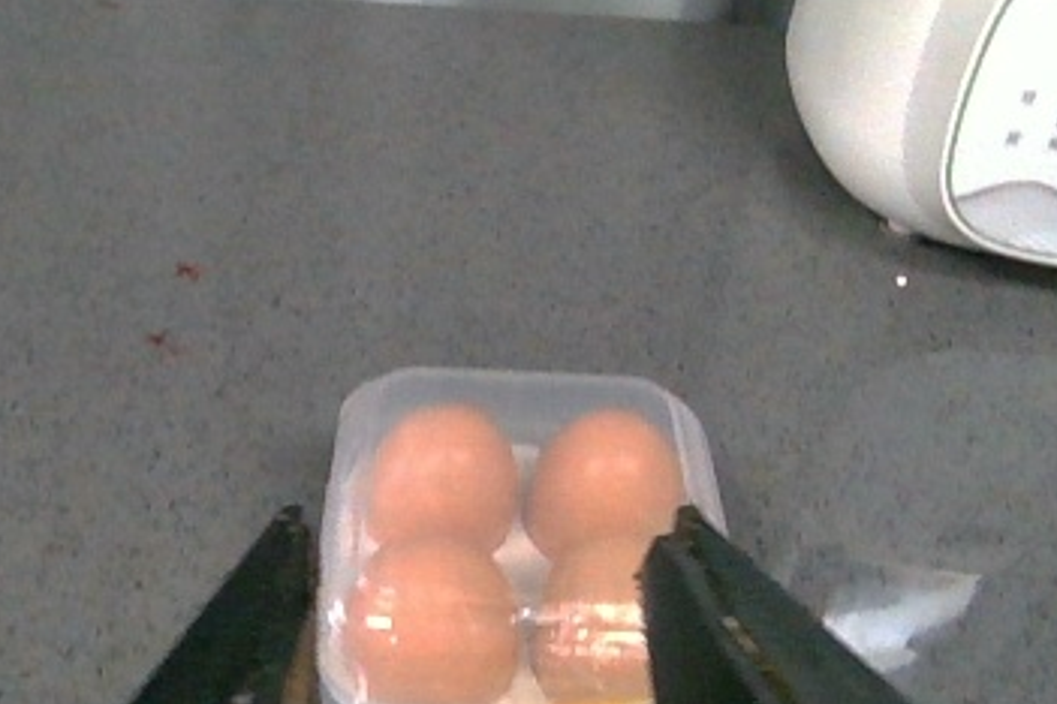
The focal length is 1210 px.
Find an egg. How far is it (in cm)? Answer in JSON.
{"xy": [603, 482], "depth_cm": 30.5}
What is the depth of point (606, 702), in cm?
27.2
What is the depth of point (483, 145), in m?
0.584
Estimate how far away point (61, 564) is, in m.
0.353
